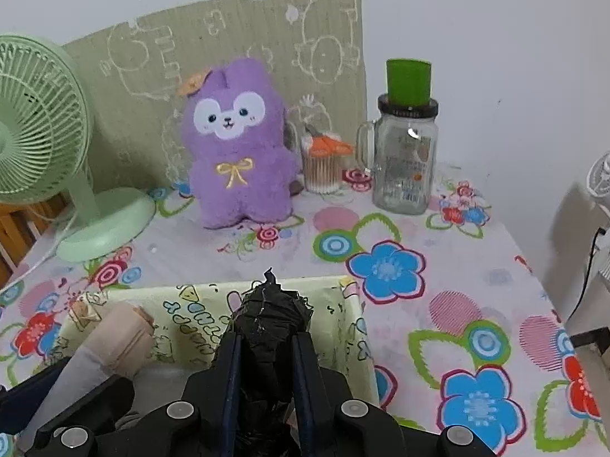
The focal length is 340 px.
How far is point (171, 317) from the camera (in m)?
0.225
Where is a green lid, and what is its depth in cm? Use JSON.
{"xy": [408, 77], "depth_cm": 30.6}
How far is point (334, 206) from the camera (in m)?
0.434
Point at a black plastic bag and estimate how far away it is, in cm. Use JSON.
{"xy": [272, 313], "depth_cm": 12.1}
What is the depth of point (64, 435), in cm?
6.3
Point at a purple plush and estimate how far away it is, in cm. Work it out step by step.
Location: (244, 170)
Edge pixels: (190, 152), (282, 136)
Apparent span = sqrt((282 - 190)**2 + (152 - 136)**2) = 93 px
True span ~ 11.5 cm
Distance = focal length * true span / apparent span = 340 * 11.5 / 93 = 42.0 cm
